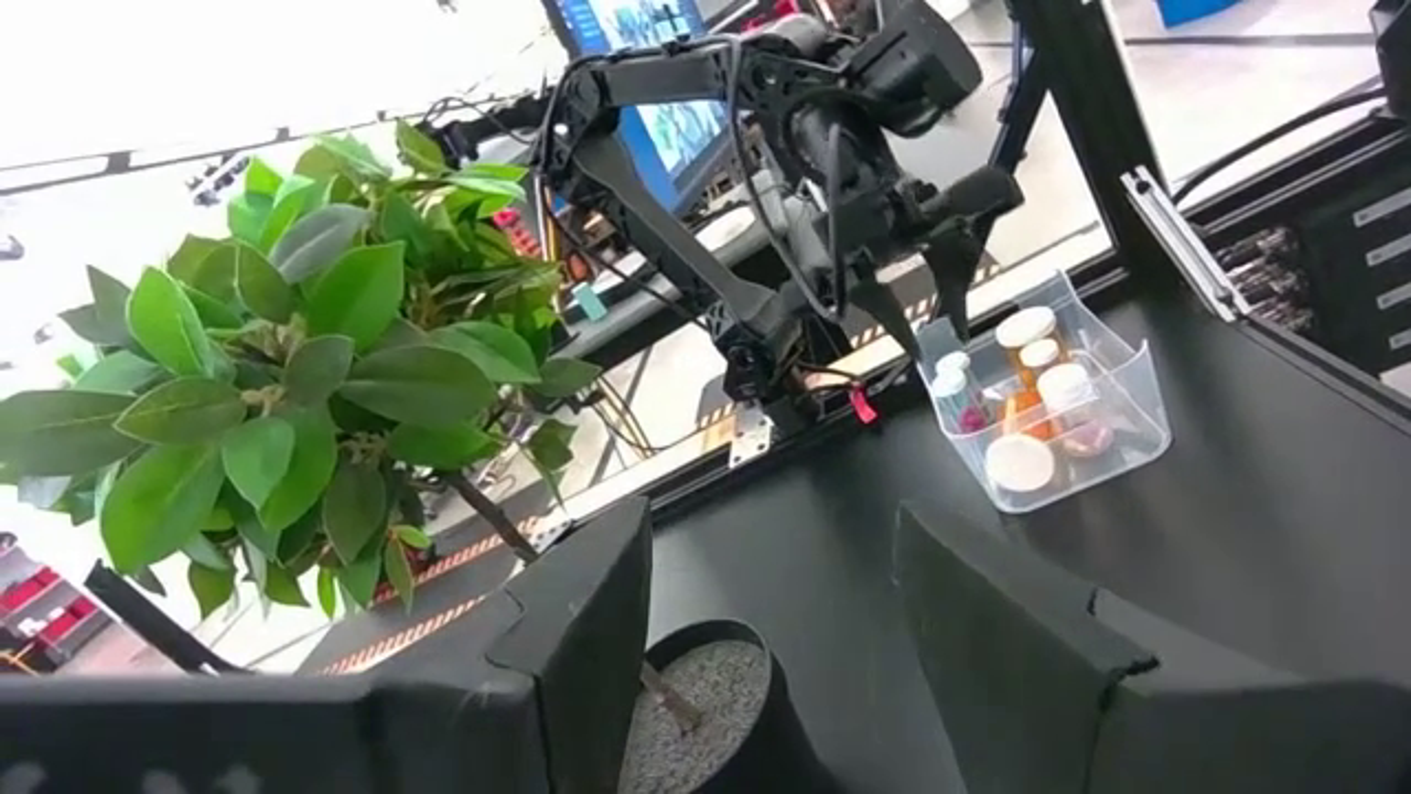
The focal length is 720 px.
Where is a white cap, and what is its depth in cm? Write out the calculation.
Pixel: (1030, 323)
Edge pixels: (997, 339), (1055, 313)
Size in the image = sqrt((1055 - 997)**2 + (339 - 313)**2) = 64 px
Real size ~ 4.7 cm
Distance from the camera = focal length * real size / size in the image = 720 * 4.7 / 64 = 52.9 cm
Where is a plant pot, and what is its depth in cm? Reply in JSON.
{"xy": [746, 750], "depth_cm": 35.7}
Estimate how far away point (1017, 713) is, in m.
0.072
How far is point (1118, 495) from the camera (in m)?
0.475
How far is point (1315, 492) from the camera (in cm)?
39.9
